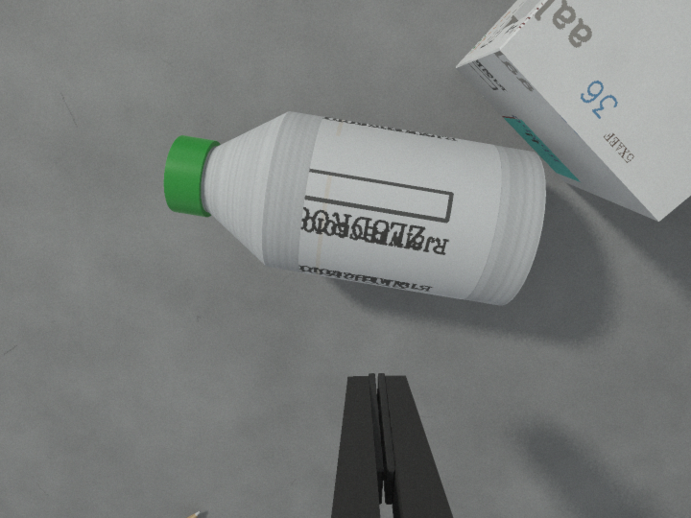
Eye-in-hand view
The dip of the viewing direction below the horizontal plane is 71 degrees.
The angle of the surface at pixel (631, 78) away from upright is 90 degrees.
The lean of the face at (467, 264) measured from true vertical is 73 degrees.
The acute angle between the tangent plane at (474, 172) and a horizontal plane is 45 degrees.
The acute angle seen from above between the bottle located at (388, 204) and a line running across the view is 9 degrees.
